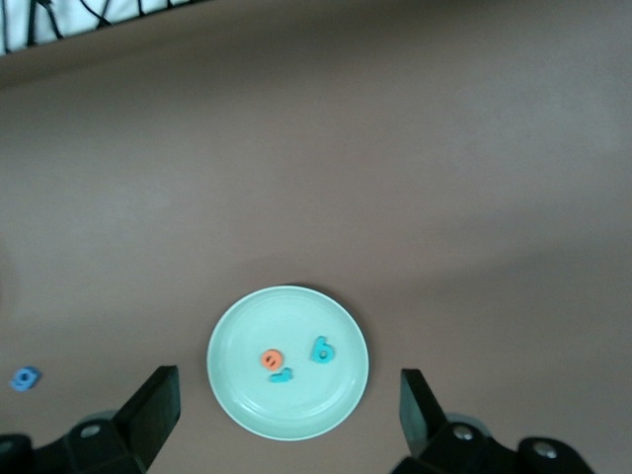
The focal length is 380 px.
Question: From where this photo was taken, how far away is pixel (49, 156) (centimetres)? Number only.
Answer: 48.1

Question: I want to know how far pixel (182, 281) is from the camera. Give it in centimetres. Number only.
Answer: 49.1

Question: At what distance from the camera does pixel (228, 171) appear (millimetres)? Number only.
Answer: 476

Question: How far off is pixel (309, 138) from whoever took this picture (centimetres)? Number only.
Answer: 46.9

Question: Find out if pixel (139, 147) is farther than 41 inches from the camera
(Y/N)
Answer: N.

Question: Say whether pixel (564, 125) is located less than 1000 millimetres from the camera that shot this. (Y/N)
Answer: Y.

